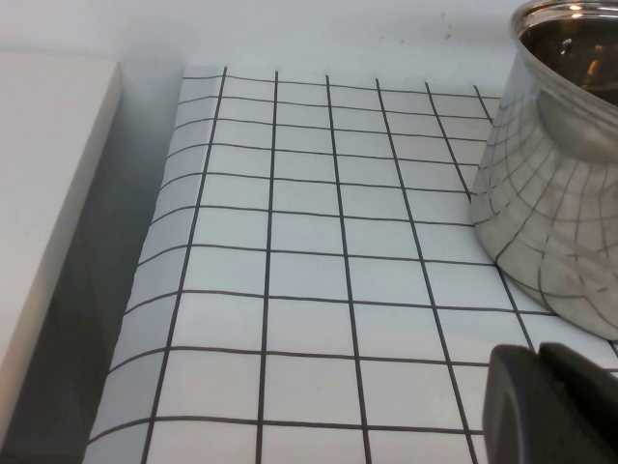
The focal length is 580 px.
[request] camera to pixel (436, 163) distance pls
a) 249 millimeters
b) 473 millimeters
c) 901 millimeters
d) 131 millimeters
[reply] b)
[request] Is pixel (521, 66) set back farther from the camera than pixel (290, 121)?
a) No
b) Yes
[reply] a)
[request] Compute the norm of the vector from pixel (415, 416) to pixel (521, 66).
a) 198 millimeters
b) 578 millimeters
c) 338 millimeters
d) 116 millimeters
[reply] a)
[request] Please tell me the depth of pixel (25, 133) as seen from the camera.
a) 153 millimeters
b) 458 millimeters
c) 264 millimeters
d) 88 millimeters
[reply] b)
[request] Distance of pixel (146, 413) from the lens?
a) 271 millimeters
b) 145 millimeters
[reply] a)
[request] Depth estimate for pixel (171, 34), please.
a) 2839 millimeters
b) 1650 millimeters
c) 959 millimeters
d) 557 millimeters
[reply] d)
